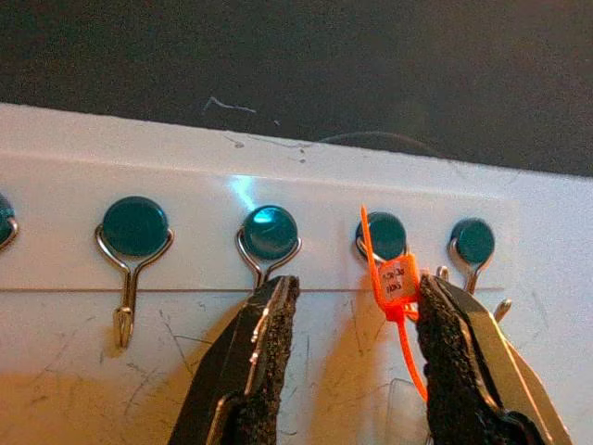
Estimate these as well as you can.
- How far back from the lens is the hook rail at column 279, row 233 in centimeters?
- 12.0 centimetres
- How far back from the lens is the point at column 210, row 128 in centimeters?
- 12.4 centimetres
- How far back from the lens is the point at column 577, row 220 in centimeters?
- 17.5 centimetres
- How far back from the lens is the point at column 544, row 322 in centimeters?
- 16.6 centimetres
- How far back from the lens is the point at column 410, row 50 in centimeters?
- 15.6 centimetres
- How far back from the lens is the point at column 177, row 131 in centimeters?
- 12.0 centimetres
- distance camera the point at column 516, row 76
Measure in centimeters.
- 17.2 centimetres
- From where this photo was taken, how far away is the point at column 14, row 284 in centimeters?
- 10.1 centimetres
